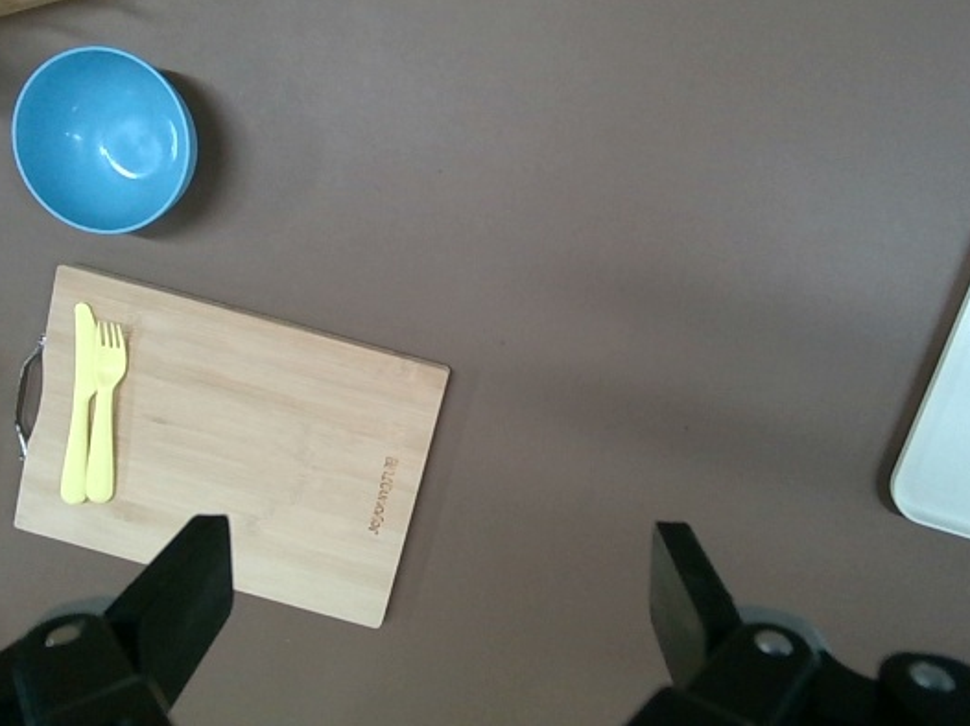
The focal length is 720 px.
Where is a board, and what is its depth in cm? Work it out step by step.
Pixel: (233, 465)
Endpoints: (41, 398), (416, 499)
Apparent size = sqrt((416 - 41)**2 + (499 - 398)**2) = 388 px
Physical size ~ 32.6 cm
Distance = focal length * physical size / apparent size = 720 * 32.6 / 388 = 60.5 cm
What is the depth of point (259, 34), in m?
0.556
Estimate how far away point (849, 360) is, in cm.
57.7
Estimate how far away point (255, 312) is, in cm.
58.8
